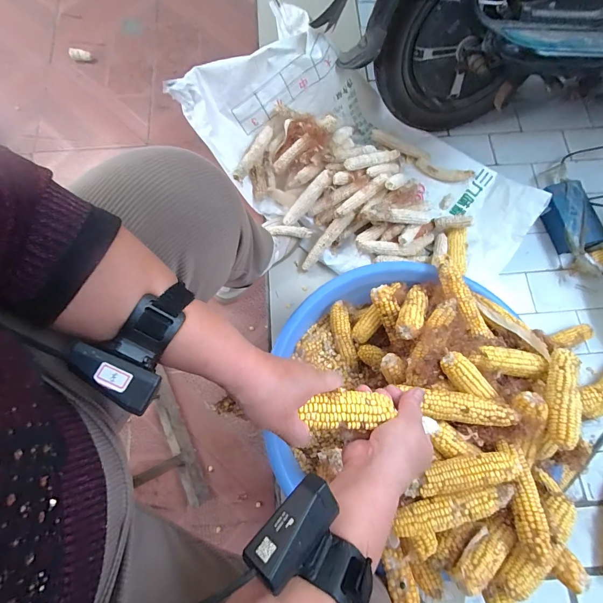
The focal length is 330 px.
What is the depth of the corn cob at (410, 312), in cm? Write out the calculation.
Edges: (421, 285), (405, 339)
Actual size ~ 9.6 cm
Size in pixels = sqrt((421 - 405)**2 + (339 - 285)**2) = 56 px
Distance from the camera = focal length * actual size / size in pixels = 330 * 9.6 / 56 = 56.6 cm
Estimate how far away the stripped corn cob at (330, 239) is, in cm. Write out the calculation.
Edges: (353, 211), (302, 270)
Actual size ~ 17.8 cm
Size in pixels = sqrt((353 - 302)**2 + (270 - 211)**2) = 78 px
Distance from the camera = focal length * actual size / size in pixels = 330 * 17.8 / 78 = 75.3 cm
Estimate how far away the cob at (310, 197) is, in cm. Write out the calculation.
Edges: (330, 170), (287, 225)
Actual size ~ 15.5 cm
Size in pixels = sqrt((330 - 287)**2 + (225 - 170)**2) = 70 px
Distance from the camera = focal length * actual size / size in pixels = 330 * 15.5 / 70 = 73.1 cm
